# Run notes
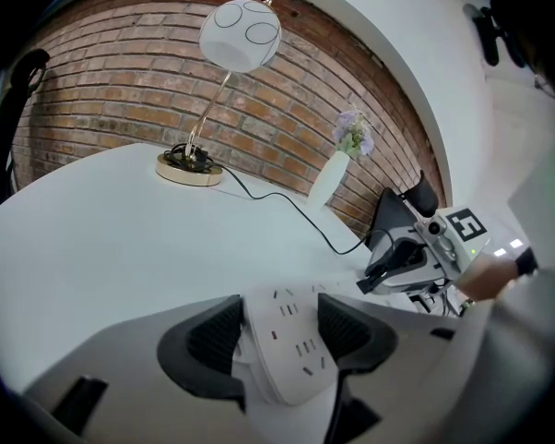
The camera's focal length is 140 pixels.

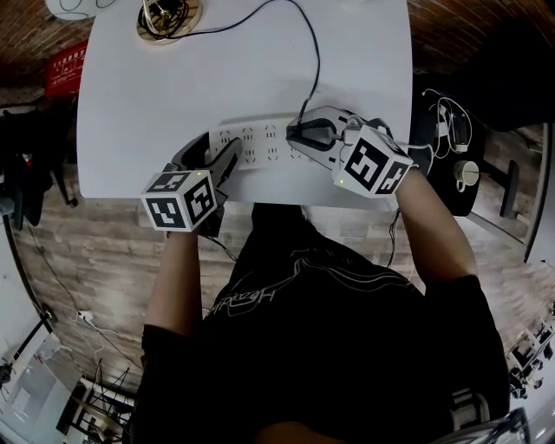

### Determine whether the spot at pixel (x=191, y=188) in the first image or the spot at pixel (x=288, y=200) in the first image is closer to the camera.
The spot at pixel (x=191, y=188) in the first image.

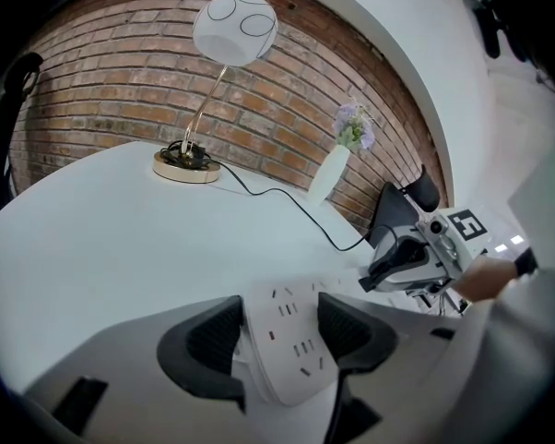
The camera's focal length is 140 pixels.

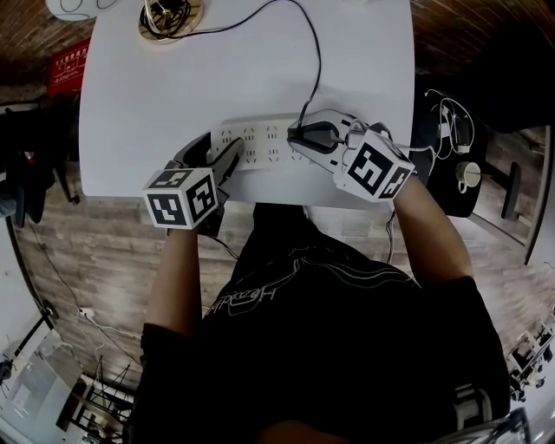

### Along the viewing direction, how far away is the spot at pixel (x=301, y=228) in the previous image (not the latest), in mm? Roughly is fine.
281 millimeters.

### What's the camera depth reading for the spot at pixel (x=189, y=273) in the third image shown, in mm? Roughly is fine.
111 millimeters.

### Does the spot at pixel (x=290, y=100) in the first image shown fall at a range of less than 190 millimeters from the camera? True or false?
False.

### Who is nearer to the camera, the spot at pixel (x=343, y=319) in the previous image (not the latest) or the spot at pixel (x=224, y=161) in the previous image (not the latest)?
The spot at pixel (x=343, y=319) in the previous image (not the latest).

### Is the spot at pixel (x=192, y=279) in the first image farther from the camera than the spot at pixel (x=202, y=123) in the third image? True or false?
False.

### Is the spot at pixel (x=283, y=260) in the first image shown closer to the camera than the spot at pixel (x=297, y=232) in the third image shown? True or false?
True.

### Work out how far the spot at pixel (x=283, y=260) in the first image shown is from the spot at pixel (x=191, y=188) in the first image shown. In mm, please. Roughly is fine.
213 millimeters.

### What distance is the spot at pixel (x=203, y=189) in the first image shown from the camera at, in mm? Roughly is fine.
256 millimeters.

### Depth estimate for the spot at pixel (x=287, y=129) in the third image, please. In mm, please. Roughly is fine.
436 millimeters.

